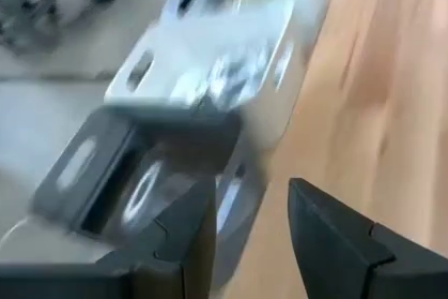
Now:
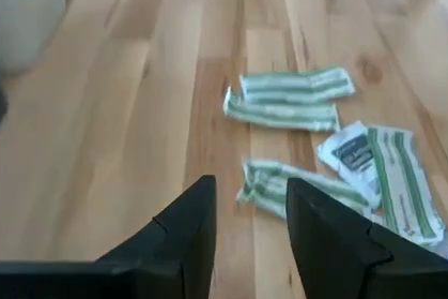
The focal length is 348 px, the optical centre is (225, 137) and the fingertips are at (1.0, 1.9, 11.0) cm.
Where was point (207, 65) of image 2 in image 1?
out of view
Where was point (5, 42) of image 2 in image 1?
[264, 131]
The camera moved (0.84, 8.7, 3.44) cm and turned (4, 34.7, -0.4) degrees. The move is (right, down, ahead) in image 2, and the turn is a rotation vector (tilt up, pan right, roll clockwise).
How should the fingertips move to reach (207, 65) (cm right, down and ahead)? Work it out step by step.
In image 1: out of view, so can't triangulate
Depth ≈ 30.1 cm
Right of the camera = (x - centre x) * depth / focal length = (207 - 225) * 30.1 / 348 = -1.6 cm
Down from the camera = (y - centre y) * depth / focal length = (65 - 137) * 30.1 / 348 = -6.2 cm
From the fingertips = (right, down, depth) - fingertips = (-1.6, -6.2, 30.1) - (1.0, 1.9, 11.0) = (-2.6, -8.1, 19.1) cm
Between the fingers? no
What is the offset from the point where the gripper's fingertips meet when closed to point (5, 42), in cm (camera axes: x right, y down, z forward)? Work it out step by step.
In image 1: (264, 131)
Lens distortion: small
With the camera's turn undone = (264, 131) rotated by (-4, -34.7, 0.4) degrees = (37, 156)
Shift in y = 156 - 42 = 114 px
Pixels from centre = 156 - 137 = 19 px
Depth = (focal length * move down - pixels from centre * move ahead) / shift = (348 * 8.7 - 19 * 3.44) / 114 = (3027.6 - 65.36) / 114 = 2962.24 / 114 = 26.0 cm
Right of the camera ≈ -16.7 cm
Down from the camera ≈ -7.2 cm
From the fingertips = (right, down, depth) - fingertips = (-16.7, -7.2, 26.0) - (1.0, 1.9, 11.0) = (-17.7, -9.1, 15.0) cm
Between the fingers? no
